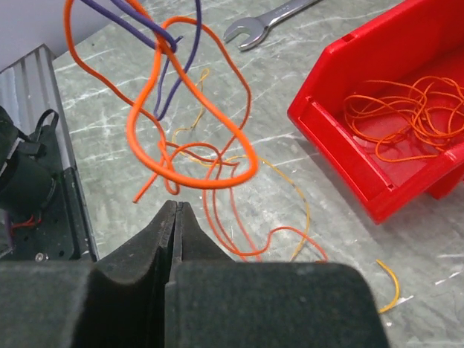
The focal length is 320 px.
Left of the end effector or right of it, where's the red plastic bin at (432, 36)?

Right.

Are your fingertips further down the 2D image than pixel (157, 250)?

Nope.

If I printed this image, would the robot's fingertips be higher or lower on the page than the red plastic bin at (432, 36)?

Lower.

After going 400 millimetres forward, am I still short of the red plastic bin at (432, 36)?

Nope.

